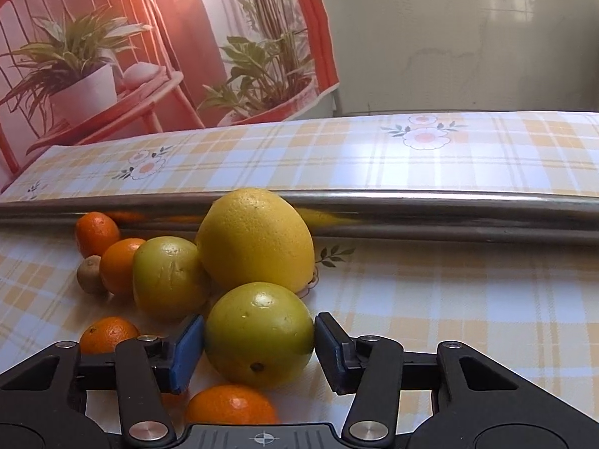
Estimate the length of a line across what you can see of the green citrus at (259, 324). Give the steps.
True span ≈ 3.9 cm
Opposite edges: (259, 282), (259, 388)
Span in pixels = 388 - 282 = 106 px
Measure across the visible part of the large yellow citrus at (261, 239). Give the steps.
True span ≈ 5.8 cm
Opposite edges: (195, 238), (313, 241)
Span in pixels = √((313 - 195)² + (241 - 238)²) = 118 px
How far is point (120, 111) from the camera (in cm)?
70.3
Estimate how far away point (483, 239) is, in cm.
17.1
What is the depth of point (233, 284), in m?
0.178
